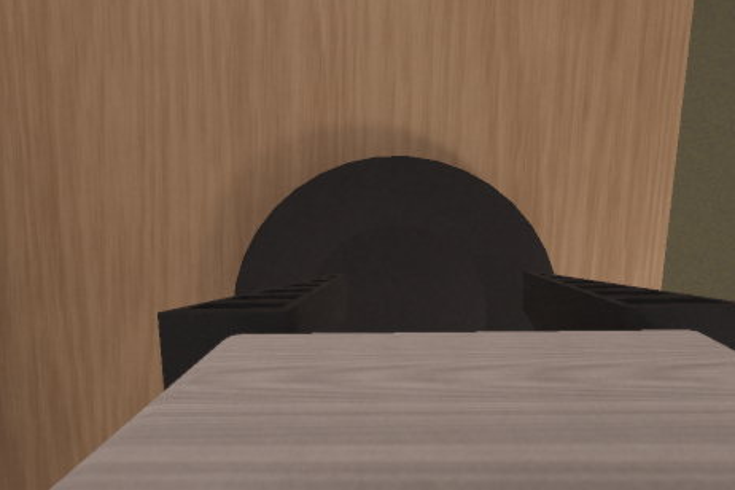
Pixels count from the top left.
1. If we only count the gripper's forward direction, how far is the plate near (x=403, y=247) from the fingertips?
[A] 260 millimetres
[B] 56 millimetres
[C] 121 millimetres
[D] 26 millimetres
[C] 121 millimetres
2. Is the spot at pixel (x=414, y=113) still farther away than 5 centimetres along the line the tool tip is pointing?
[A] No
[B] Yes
[B] Yes
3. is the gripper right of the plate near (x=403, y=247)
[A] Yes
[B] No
[A] Yes
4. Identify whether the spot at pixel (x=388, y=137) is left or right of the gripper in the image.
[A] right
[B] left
[B] left
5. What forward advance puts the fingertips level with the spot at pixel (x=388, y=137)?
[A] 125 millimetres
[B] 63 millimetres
[A] 125 millimetres
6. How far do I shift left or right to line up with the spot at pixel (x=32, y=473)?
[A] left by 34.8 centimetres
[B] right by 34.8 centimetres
[A] left by 34.8 centimetres
